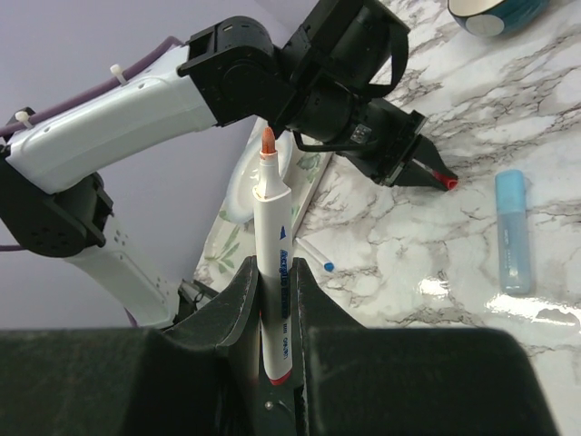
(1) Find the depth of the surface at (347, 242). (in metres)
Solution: The depth is 0.50 m.
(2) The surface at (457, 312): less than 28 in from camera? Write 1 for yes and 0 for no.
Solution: 1
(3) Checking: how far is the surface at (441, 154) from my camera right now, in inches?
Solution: Roughly 17 in.
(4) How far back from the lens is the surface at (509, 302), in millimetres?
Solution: About 312 mm.
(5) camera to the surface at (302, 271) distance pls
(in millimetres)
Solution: 123 mm or so.
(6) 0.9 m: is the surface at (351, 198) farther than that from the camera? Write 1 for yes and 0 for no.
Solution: 0
